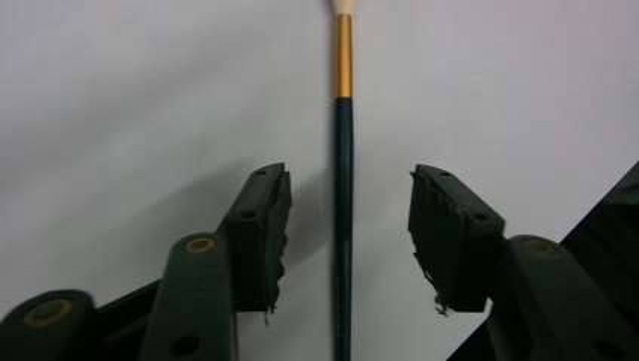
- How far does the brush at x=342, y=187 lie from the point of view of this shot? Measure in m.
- 0.133 m, roughly.
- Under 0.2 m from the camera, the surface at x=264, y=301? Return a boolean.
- True
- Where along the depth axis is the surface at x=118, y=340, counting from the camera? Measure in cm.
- It's roughly 6.0 cm from the lens.
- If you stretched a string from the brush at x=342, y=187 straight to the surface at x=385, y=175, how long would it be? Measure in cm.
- Estimated: 2.1 cm.
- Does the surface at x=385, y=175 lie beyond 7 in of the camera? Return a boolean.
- False
